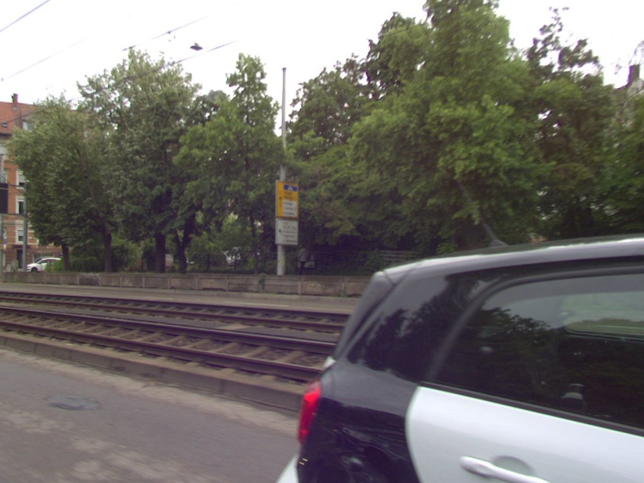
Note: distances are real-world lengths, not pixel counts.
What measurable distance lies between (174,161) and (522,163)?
17.9m

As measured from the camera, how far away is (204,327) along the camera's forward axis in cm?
1017

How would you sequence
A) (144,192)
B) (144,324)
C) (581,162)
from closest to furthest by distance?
(144,324) < (581,162) < (144,192)

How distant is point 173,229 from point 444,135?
14.9 metres

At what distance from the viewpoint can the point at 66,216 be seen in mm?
34222

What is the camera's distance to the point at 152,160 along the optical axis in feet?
94.0

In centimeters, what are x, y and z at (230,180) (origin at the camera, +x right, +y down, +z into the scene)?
(-447, -293, 2553)

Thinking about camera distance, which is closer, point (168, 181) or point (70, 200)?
point (168, 181)

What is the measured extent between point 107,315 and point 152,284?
16386 millimetres

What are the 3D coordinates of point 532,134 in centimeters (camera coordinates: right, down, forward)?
(758, -379, 2059)

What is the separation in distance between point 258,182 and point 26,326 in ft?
53.9

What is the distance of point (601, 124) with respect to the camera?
894 inches

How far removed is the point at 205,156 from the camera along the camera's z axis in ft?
80.6

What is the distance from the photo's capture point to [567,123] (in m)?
20.4

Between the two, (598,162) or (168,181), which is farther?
(168,181)

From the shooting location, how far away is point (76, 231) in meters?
33.9

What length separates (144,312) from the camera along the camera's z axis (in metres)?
13.1

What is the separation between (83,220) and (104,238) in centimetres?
208

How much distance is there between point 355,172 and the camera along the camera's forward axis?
27715 millimetres

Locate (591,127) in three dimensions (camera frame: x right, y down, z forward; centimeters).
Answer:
(1049, -438, 2259)

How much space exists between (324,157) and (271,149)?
5.81 m

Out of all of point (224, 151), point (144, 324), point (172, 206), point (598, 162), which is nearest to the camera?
point (144, 324)

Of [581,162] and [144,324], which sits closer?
[144,324]
